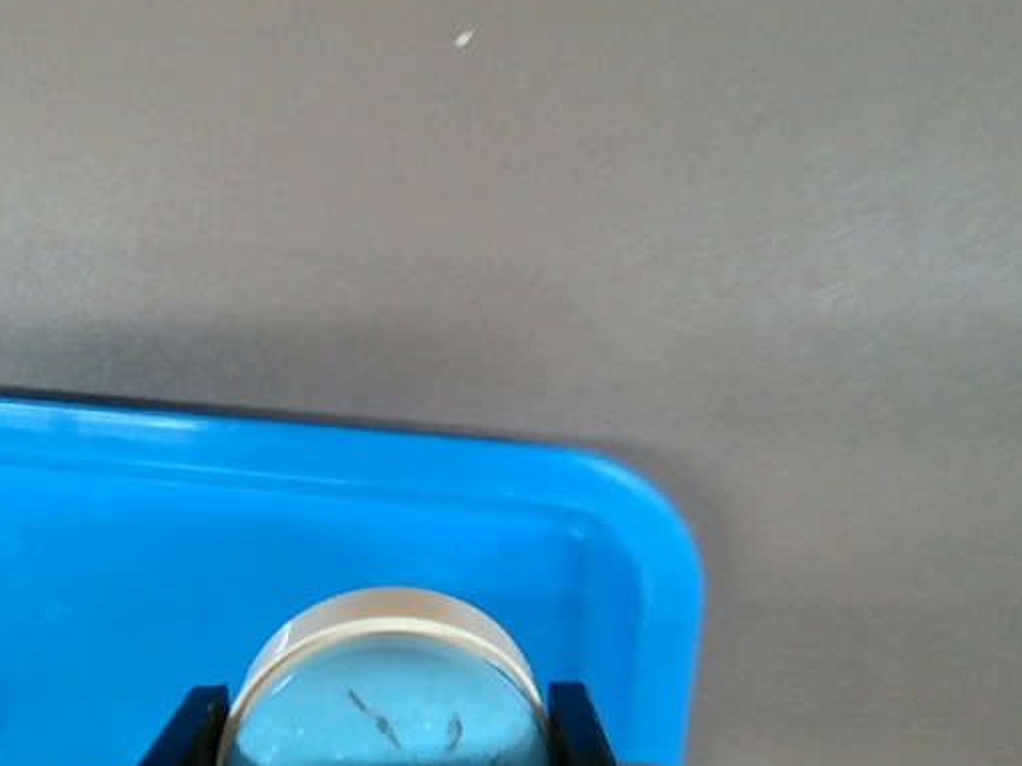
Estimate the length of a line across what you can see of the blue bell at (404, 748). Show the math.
Physical size ≈ 5.7 cm
Endpoints: (218, 748), (553, 748)
Size in the image = 553 − 218 = 335 px
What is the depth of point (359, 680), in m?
0.124
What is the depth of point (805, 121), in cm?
20.0
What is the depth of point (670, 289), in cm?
20.8
